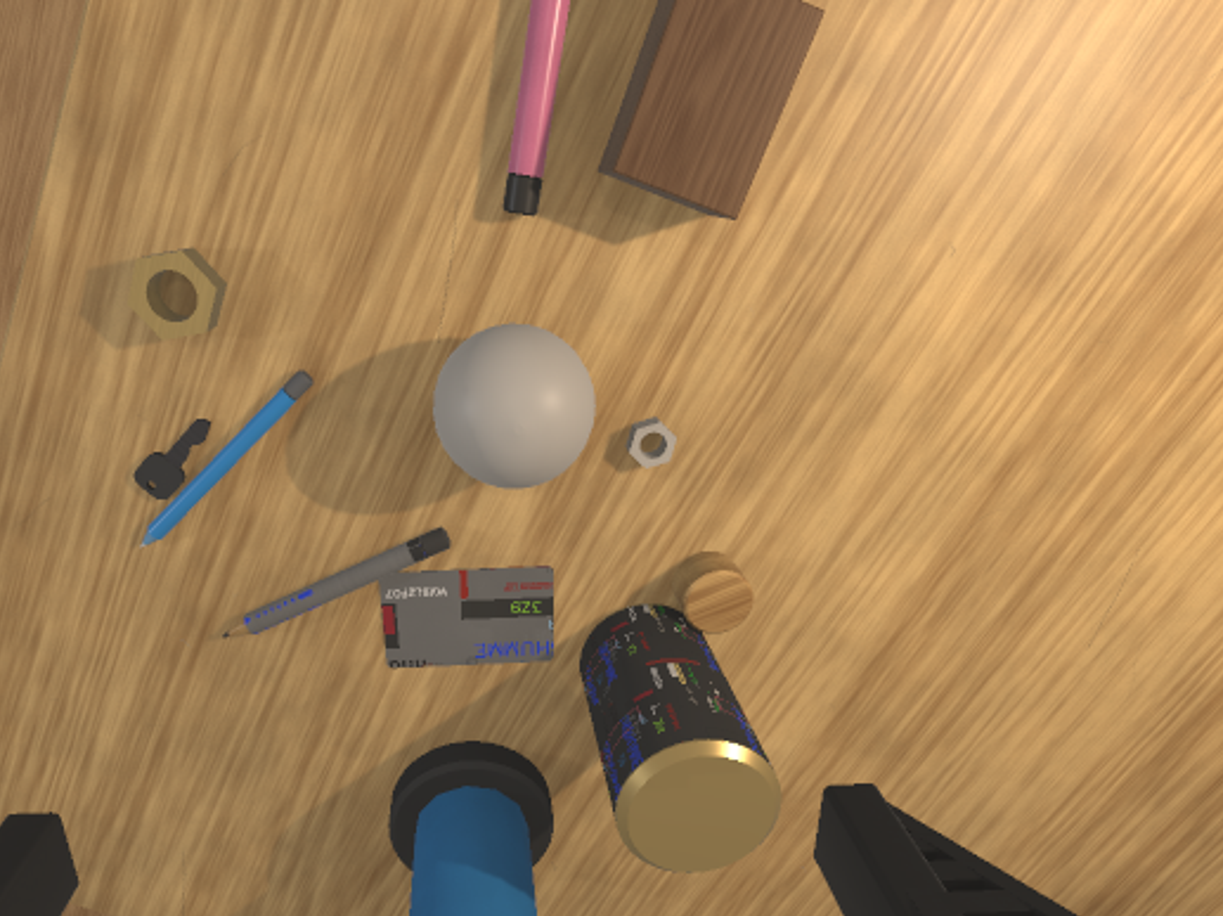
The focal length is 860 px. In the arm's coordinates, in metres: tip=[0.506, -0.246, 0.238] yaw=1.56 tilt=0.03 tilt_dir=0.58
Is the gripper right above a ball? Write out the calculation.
Ball: at (514, 405)
Going straight down, the gripper lands at: (456, 388)
Gap right in the picture ≈ 0.021 m
Gap up in the picture ≈ -0.004 m
Picture right, in the arm's axes = (cos(yaw), sin(yaw)) = (cos(1.56), sin(1.56)) = (0.011, 1.000)
Picture up, in the arm's axes = (-sin(yaw), cos(yaw)) = (-1.000, 0.011)
Move = gap right * picture right + gap up * picture up = 0.021 * (0.011, 1.000) + (-0.004) * (-1.000, 0.011) = (0.004, 0.021) m
Target = tip + move = (0.506, -0.246) + (0.004, 0.021) = (0.510, -0.225) m
Length of the move = sqrt(0.004^2 + 0.021^2) = 0.021 m
Lined up (within 0.02 m)? 0.021 >= 0.02, so no
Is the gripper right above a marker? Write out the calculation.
Marker: at (535, 105)
Going straight down, the gripper lands at: (456, 388)
Gap right in the picture ≈ 0.034 m
Gap up in the picture ≈ 0.098 m
Picture right, in the arm's axes = (cos(yaw), sin(yaw)) = (cos(1.56), sin(1.56)) = (0.011, 1.000)
Picture up, in the arm's axes = (-sin(yaw), cos(yaw)) = (-1.000, 0.011)
Move = gap right * picture right + gap up * picture up = 0.034 * (0.011, 1.000) + 0.098 * (-1.000, 0.011) = (-0.098, 0.035) m
Target = tip + move = (0.506, -0.246) + (-0.098, 0.035) = (0.408, -0.211) m
Length of the move = sqrt((-0.098)^2 + 0.035^2) = 0.104 m
Lined up (within 0.02 m)? 0.104 >= 0.02, so no
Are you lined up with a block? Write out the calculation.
Block: at (708, 98)
Going straight down, the gripper lands at: (456, 388)
Gap right in the picture ≈ 0.093 m
Gap up in the picture ≈ 0.098 m
Picture right, in the arm's axes = (cos(yaw), sin(yaw)) = (cos(1.56), sin(1.56)) = (0.011, 1.000)
Picture up, in the arm's axes = (-sin(yaw), cos(yaw)) = (-1.000, 0.011)
Move = gap right * picture right + gap up * picture up = 0.093 * (0.011, 1.000) + 0.098 * (-1.000, 0.011) = (-0.097, 0.094) m
Target = tip + move = (0.506, -0.246) + (-0.097, 0.094) = (0.409, -0.152) m
Length of the move = sqrt((-0.097)^2 + 0.094^2) = 0.135 m
Lined up (within 0.02 m)? 0.135 >= 0.02, so no
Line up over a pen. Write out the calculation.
Pen: at (228, 458)
Going straight down, the gripper lands at: (456, 388)
Gap right in the picture ≈ -0.105 m
Gap up in the picture ≈ -0.038 m
Picture right, in the arm's axes = (cos(yaw), sin(yaw)) = (cos(1.56), sin(1.56)) = (0.011, 1.000)
Picture up, in the arm's axes = (-sin(yaw), cos(yaw)) = (-1.000, 0.011)
Move = gap right * picture right + gap up * picture up = -0.105 * (0.011, 1.000) + (-0.038) * (-1.000, 0.011) = (0.037, -0.105) m
Target = tip + move = (0.506, -0.246) + (0.037, -0.105) = (0.543, -0.351) m
Length of the move = sqrt(0.037^2 + (-0.105)^2) = 0.111 m
Lined up to begin with (within 0.02 m)? 0.111 >= 0.02, so no
